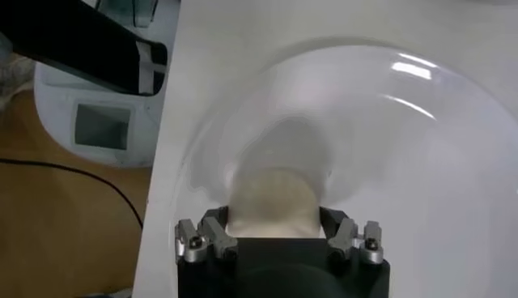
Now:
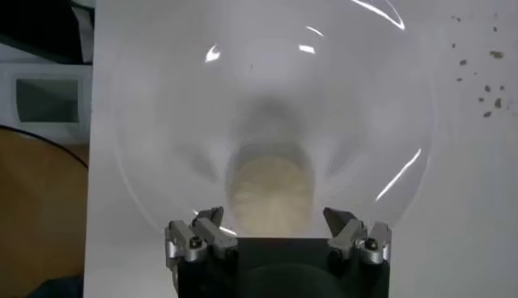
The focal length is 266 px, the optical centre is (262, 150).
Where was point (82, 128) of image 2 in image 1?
[128, 155]
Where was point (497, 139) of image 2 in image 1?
out of view
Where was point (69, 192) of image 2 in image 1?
[107, 210]
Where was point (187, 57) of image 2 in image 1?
[258, 154]
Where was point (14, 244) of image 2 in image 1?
[53, 253]
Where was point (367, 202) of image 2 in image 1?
out of view
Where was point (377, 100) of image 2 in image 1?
[480, 226]
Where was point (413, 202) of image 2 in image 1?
out of view
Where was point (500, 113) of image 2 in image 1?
out of view
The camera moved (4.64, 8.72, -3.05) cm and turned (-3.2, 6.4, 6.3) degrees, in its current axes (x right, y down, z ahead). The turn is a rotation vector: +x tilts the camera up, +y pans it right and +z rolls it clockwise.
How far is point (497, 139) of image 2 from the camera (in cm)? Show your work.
Match in image 1: out of view, so can't triangulate
Estimated depth ~ 29.8 cm
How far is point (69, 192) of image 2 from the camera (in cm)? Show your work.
Match in image 1: (107, 210)
Lens distortion: small
With the camera's turn undone = (107, 210) rotated by (3.2, -6.4, -6.3) degrees = (74, 218)
Shift in y = 218 - 192 = 26 px
Pixels from centre = 218 - 150 = 68 px
Depth = (focal length * move down - pixels from centre * move ahead) / shift = (266 * 8.72 - 68 * (-3.05)) / 26 = (2319.52 - (-207.4)) / 26 = 2526.92 / 26 = 97.2 cm
